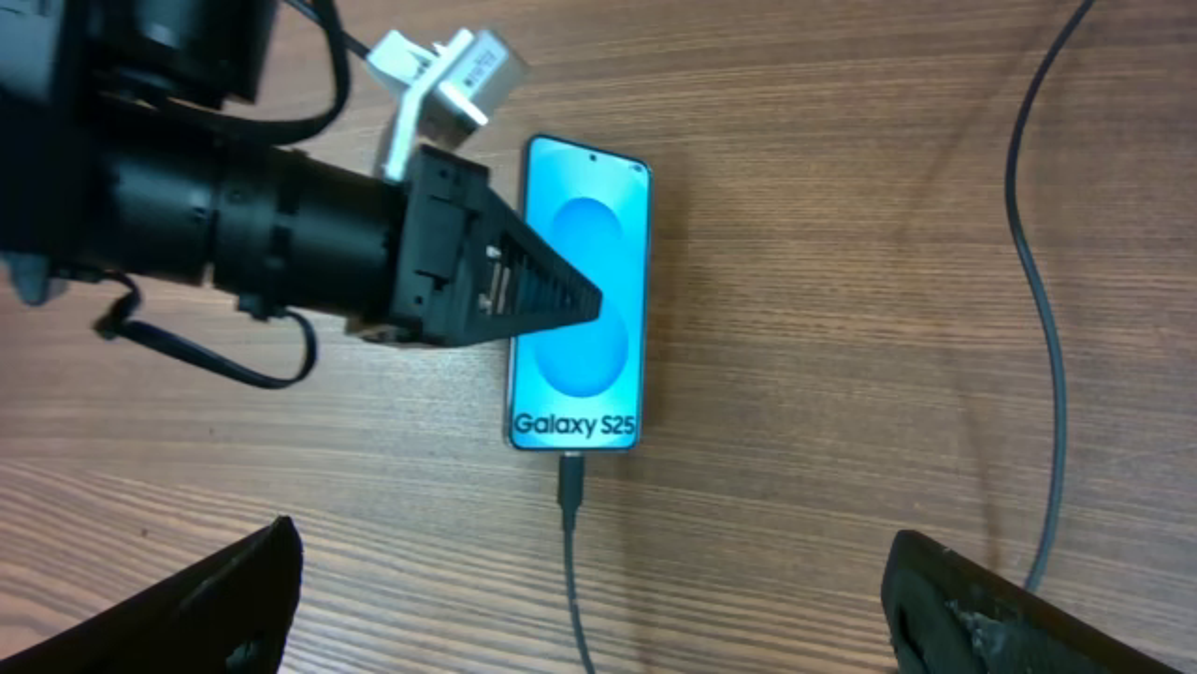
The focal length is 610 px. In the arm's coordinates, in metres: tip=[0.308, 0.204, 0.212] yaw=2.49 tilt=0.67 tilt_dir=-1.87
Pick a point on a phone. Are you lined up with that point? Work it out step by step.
Phone: pixel (575, 380)
Going straight down, the gripper lands at: (709, 485)
Error right in the image ≈ -0.055 m
Error up in the image ≈ 0.049 m
Image right, in the arm's axes = (cos(yaw), sin(yaw)) = (cos(2.49), sin(2.49)) = (-0.795, 0.606)
Image up, in the arm's axes = (-sin(yaw), cos(yaw)) = (-0.606, -0.795)
Move = error right * image right + error up * image up = -0.055 * (-0.795, 0.606) + 0.049 * (-0.606, -0.795) = (0.014, -0.072) m
Target = tip + move = (0.308, 0.204) + (0.014, -0.072) = (0.322, 0.132) m
Distance to move = sqrt(0.014^2 + (-0.072)^2) = 0.073 m
Lined up (within 0.02 m)? 0.073 >= 0.02, so no
